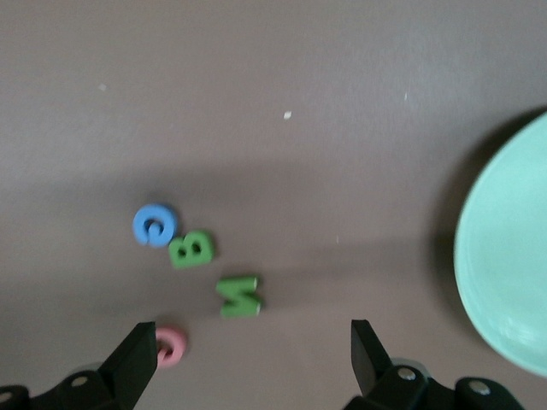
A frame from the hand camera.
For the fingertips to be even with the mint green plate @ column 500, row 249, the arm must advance 7.3 centimetres.
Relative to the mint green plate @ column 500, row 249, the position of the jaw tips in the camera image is lower.
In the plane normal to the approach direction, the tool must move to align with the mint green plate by 17.3 centimetres right and 2.0 centimetres up.
